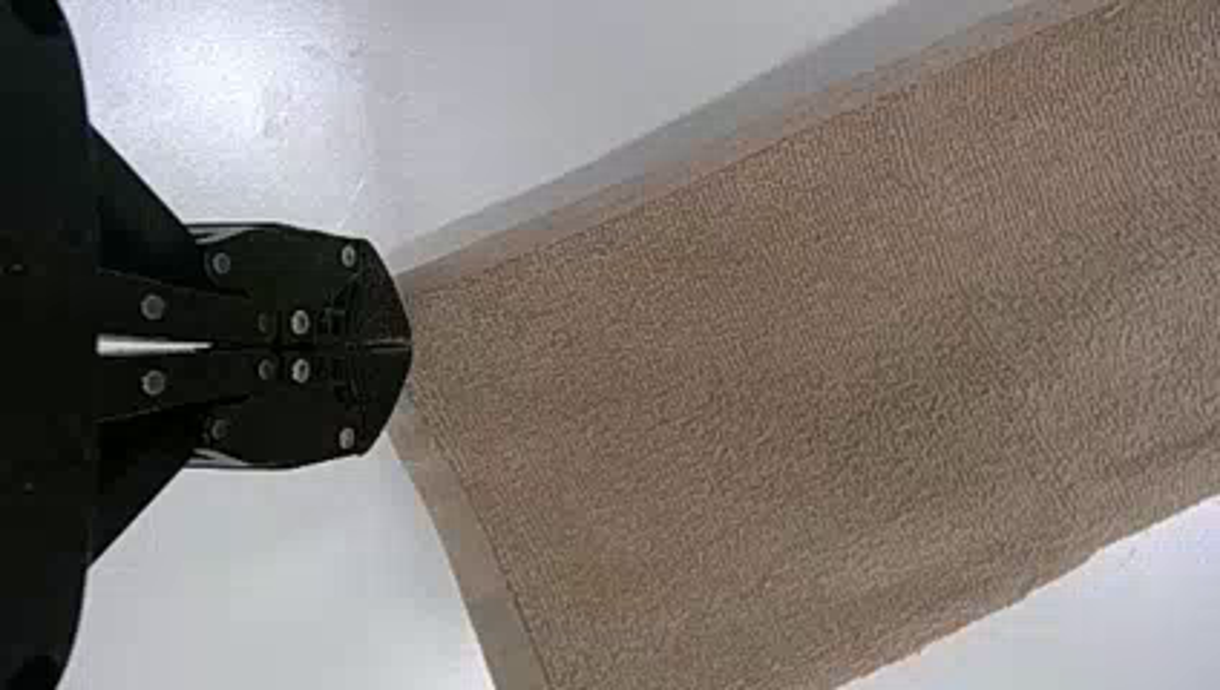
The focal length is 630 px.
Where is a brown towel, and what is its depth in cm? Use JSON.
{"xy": [815, 389], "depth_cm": 22.4}
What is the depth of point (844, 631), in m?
0.223
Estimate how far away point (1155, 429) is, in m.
0.222
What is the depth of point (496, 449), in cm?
22.1
